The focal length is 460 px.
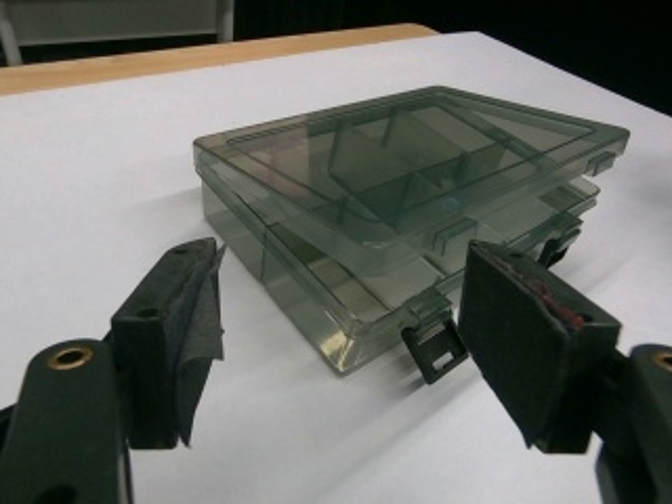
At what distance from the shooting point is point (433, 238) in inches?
7.02

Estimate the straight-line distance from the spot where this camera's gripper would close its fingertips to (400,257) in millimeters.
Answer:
56

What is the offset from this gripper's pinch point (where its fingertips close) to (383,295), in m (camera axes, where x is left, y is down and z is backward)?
(-0.024, 0.014, -0.120)

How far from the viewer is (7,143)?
0.890ft

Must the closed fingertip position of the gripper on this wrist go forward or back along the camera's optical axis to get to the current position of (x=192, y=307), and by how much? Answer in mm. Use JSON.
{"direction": "back", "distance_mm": 33}

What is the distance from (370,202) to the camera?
24.0cm

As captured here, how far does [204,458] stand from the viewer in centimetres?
16.2

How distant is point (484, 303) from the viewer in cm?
9.4

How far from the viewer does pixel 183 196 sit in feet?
0.881

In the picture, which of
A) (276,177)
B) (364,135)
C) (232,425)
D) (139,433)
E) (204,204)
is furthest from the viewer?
(364,135)

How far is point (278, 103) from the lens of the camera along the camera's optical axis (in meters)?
0.380

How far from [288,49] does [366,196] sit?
0.364 m

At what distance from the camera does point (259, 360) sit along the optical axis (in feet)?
0.647

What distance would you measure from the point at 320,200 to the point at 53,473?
0.572ft

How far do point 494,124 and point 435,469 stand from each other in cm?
22.9

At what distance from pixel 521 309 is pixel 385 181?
0.177 metres

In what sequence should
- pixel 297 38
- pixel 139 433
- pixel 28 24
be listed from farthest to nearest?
1. pixel 28 24
2. pixel 297 38
3. pixel 139 433

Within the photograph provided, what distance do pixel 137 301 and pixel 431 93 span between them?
0.304m

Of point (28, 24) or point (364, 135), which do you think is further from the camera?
point (28, 24)

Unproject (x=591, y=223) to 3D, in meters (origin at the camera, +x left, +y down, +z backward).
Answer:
(-0.176, -0.020, -0.331)

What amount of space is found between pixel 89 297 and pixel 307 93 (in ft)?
0.894

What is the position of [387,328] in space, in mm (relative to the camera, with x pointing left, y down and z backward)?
(-20, 31, -184)

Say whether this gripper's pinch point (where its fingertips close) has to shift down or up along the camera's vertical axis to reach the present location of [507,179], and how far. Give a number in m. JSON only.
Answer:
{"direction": "up", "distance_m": 0.040}

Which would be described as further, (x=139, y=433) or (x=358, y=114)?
(x=358, y=114)

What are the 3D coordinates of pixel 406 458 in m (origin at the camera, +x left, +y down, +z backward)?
(-0.027, 0.080, -0.178)

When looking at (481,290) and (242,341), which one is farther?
(242,341)

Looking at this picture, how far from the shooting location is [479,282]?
9.5 cm
